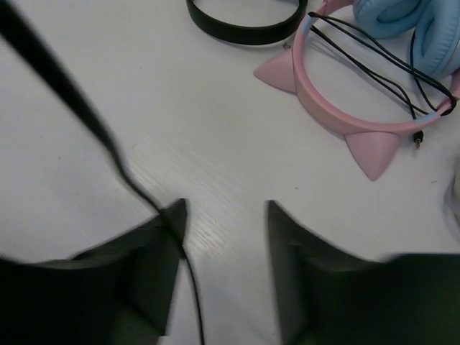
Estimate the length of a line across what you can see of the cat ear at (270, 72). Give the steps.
Actual span ≈ 4.4 cm
Opposite edges: (254, 74), (293, 70)
Span in pixels = √((293 - 254)² + (74 - 70)²) = 39 px
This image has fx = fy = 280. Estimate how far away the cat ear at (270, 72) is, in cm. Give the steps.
Distance from the camera = focal length × actual span / span in pixels = 280 × 4.4 / 39 = 31.6 cm
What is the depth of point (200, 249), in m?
0.24
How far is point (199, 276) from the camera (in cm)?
23.6
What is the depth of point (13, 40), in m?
0.32
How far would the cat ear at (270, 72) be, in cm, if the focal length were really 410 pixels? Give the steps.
Distance from the camera = focal length × actual span / span in pixels = 410 × 4.4 / 39 = 46.3 cm
